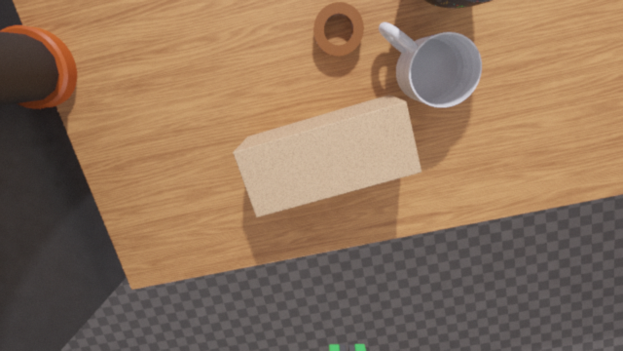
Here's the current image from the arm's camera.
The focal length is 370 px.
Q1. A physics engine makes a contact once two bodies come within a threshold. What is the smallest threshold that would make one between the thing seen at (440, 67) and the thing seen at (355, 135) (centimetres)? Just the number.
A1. 1.5

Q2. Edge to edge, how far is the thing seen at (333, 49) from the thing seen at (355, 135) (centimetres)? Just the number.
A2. 5.8

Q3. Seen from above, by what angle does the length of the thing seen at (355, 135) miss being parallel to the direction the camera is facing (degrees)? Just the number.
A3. 71

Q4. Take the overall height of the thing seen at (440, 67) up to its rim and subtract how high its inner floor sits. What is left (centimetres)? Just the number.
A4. 6.2

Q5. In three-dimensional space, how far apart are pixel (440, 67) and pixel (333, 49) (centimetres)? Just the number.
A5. 12.7

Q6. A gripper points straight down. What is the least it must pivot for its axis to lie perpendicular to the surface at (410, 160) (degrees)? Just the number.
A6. 0

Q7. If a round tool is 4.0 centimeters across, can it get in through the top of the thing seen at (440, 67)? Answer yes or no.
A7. yes

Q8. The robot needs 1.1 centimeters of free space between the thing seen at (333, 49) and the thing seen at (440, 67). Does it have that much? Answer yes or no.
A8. yes

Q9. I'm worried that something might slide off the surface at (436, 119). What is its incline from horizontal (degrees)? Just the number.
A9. 0

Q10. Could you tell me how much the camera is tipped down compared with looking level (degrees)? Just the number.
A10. 73

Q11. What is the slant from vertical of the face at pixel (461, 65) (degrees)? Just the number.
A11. 1

